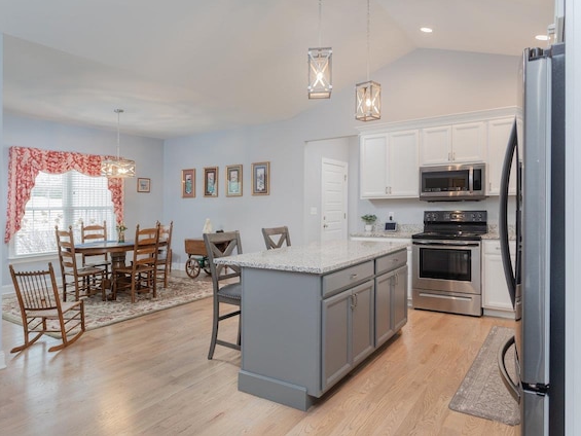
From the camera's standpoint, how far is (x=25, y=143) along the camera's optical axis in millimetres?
5876

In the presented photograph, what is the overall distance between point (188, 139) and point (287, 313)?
245 inches

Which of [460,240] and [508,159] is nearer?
[508,159]

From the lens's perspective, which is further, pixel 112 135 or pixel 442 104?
pixel 112 135

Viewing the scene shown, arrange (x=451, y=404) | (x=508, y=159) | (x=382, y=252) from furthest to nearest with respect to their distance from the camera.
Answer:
(x=382, y=252)
(x=451, y=404)
(x=508, y=159)

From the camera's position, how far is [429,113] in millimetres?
5278

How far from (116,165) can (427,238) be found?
4.53 m

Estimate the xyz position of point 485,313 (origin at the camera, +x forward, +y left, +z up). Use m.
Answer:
(4.65, -2.29, -1.12)

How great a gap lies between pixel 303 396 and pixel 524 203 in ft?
6.14

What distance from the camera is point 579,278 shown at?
2.94 ft

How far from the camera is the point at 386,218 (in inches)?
224

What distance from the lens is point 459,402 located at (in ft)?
8.44

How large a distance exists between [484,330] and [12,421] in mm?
4091

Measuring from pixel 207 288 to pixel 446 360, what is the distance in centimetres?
373

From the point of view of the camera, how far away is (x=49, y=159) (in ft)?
20.2

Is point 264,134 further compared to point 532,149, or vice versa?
point 264,134

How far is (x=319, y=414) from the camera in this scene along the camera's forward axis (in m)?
2.39

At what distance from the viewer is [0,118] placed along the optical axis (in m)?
3.04

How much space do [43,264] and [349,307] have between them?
18.1 feet

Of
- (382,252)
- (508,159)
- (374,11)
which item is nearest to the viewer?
(508,159)

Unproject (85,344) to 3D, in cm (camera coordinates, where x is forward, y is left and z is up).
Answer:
(354, 190, -118)

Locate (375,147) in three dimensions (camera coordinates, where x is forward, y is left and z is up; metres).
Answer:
(5.45, -1.18, 0.98)

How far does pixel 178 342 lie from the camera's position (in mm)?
3627
